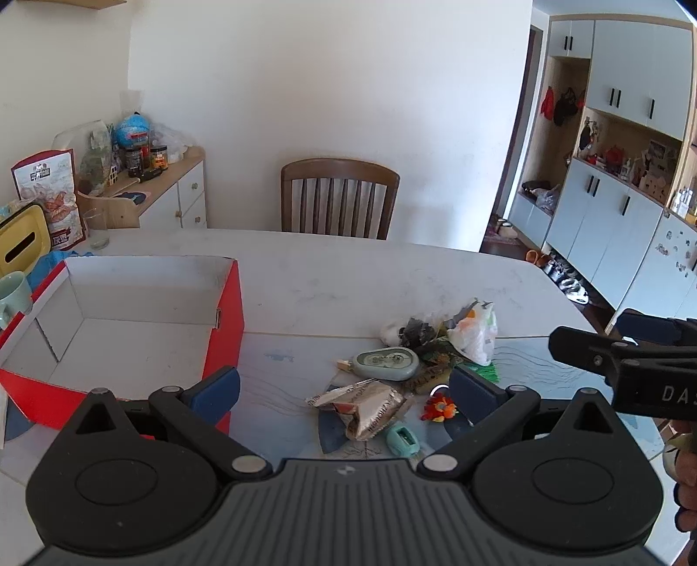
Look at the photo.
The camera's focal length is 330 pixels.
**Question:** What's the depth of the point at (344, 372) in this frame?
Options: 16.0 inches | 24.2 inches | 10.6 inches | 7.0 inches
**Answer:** 16.0 inches

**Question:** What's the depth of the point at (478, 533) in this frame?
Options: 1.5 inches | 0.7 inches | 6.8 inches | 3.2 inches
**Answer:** 1.5 inches

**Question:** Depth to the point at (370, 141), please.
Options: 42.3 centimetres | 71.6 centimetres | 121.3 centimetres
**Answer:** 121.3 centimetres

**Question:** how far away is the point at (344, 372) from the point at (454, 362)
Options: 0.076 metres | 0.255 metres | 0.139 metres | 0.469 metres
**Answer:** 0.139 metres

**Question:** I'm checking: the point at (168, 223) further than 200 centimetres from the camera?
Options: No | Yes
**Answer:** No

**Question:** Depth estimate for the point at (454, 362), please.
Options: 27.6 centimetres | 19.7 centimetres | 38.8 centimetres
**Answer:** 38.8 centimetres

